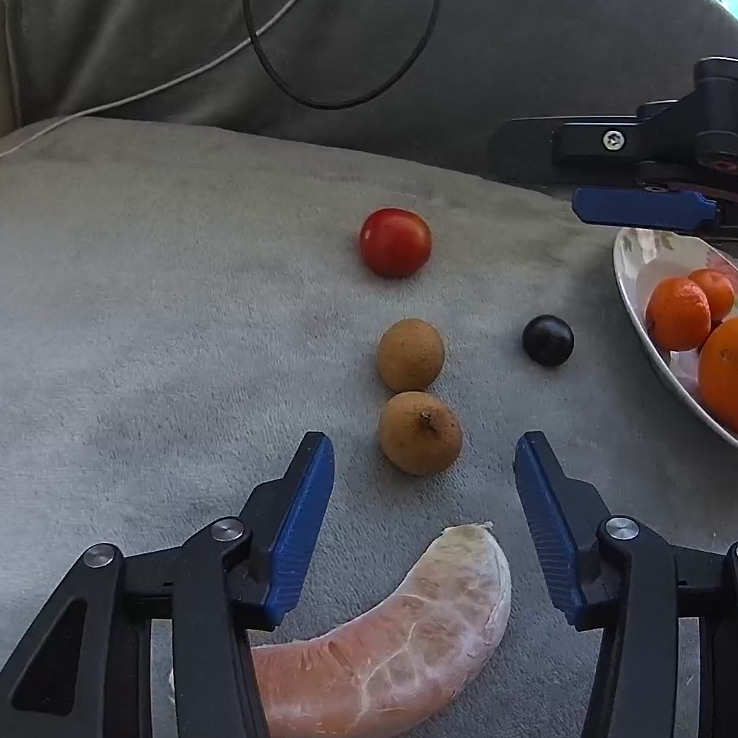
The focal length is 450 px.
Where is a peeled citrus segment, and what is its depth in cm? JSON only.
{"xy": [350, 688], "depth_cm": 8.2}
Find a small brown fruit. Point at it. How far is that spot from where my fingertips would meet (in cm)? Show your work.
Where the fingertips would meet: at (423, 442), depth ≈ 13.1 cm
Small brown fruit: at (419, 432), depth ≈ 13.7 cm
Ahead = object depth - fingertip depth = 13.7 - 13.1 = 0.6 cm
Right of the fingertips ≈ -0.1 cm
Down from the fingertips ≈ -0.2 cm
Distance = sqrt(ahead^2 + right^2 + down^2) = sqrt(0.6^2 + (-0.1)^2 + (-0.2)^2) = 0.6 cm
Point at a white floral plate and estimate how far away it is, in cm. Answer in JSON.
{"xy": [644, 256], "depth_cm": 25.5}
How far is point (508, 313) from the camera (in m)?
0.212
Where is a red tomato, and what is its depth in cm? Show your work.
Pixel: (395, 236)
Edge pixels: (359, 242), (431, 242)
Size in the image = 431 - 359 = 72 px
Physical size ≈ 3.2 cm
Distance from the camera = focal length * physical size / size in the image = 450 * 3.2 / 72 = 20.0 cm
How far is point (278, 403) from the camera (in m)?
0.148
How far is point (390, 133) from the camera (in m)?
0.276
